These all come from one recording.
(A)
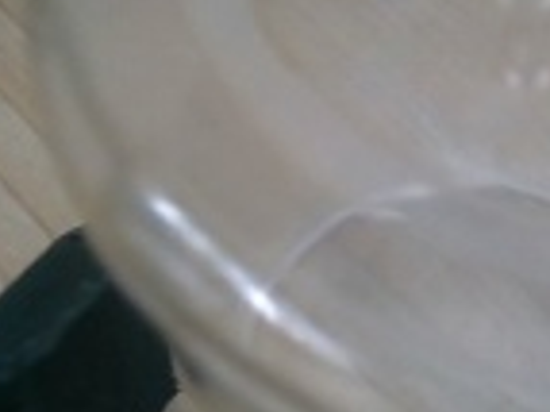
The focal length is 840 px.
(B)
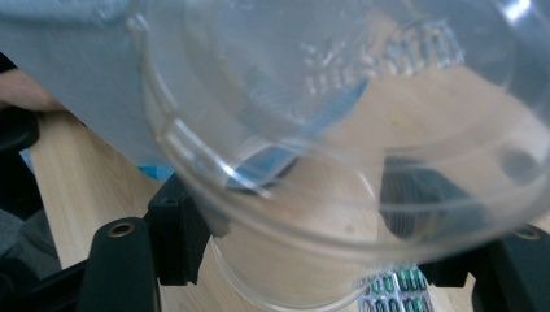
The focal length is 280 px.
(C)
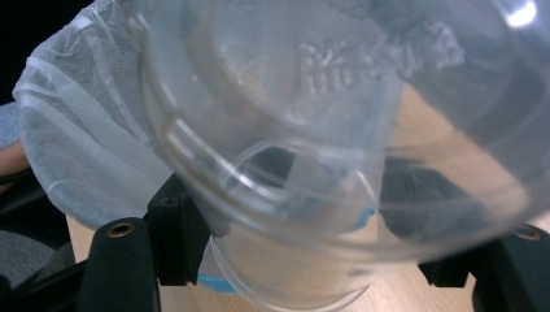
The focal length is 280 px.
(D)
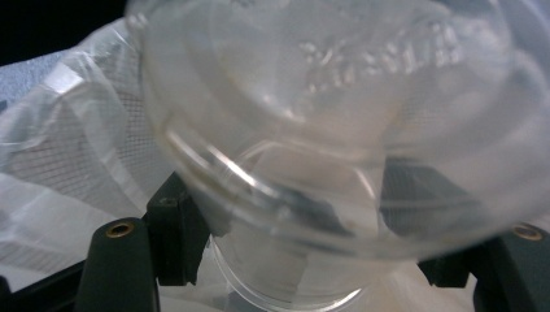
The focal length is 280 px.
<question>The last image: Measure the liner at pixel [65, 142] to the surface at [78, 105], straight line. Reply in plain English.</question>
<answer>The distance is about 17 millimeters.</answer>
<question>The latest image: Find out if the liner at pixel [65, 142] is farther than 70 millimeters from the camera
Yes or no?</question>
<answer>yes</answer>
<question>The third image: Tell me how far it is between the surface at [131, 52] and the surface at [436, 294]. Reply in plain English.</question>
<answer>Close to 432 millimeters.</answer>
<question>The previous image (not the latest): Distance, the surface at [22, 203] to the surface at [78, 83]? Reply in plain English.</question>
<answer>331 millimeters</answer>
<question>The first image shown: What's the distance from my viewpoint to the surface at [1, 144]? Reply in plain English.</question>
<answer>Somewhere near 143 millimeters.</answer>
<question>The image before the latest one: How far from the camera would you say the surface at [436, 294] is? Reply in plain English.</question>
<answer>Close to 347 millimeters.</answer>
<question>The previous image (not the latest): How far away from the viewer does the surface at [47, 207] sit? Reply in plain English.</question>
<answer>Around 456 millimeters.</answer>
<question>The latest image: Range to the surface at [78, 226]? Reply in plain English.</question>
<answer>Somewhere near 131 millimeters.</answer>
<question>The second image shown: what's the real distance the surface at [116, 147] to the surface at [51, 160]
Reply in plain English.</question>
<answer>It comes to 286 millimeters.</answer>
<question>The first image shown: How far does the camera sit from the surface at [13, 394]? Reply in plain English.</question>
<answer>Approximately 62 millimeters.</answer>
